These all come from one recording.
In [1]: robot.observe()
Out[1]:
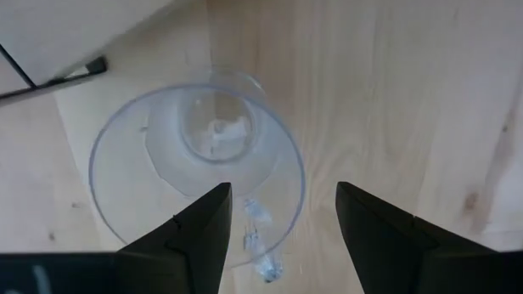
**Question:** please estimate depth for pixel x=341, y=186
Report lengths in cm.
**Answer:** 10.3 cm.

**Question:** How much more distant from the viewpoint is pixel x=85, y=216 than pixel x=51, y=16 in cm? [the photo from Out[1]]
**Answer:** 8.1 cm.

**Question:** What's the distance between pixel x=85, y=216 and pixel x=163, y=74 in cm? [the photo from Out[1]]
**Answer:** 11.5 cm.

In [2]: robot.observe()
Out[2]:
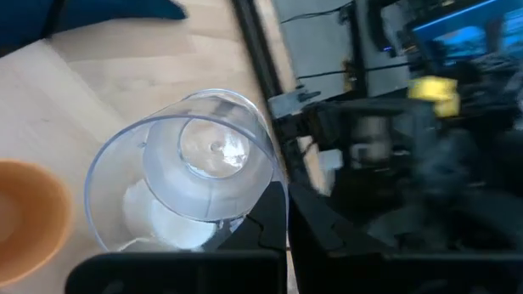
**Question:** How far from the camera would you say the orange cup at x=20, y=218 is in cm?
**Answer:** 24.2 cm.

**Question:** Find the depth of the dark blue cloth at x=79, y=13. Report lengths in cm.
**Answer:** 32.8 cm.

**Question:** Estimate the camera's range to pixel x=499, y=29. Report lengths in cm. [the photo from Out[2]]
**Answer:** 85.4 cm.

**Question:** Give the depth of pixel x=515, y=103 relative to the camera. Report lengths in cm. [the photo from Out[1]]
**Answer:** 17.5 cm.

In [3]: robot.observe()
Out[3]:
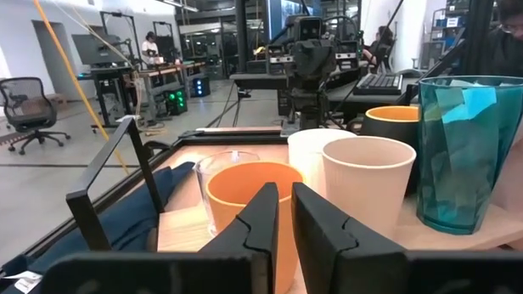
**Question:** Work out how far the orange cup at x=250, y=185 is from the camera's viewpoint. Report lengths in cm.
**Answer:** 25.8 cm.

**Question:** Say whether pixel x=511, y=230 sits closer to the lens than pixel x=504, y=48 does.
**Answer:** Yes.

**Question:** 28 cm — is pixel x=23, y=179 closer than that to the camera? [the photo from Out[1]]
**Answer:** Yes.

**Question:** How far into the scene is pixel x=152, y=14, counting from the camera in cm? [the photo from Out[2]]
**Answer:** 44.1 cm.

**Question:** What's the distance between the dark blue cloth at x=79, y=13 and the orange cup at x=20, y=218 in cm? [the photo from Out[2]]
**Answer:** 24.0 cm.

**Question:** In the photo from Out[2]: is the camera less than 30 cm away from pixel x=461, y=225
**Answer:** Yes.

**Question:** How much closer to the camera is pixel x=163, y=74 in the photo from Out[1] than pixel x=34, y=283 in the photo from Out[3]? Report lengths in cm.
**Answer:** 11.2 cm.

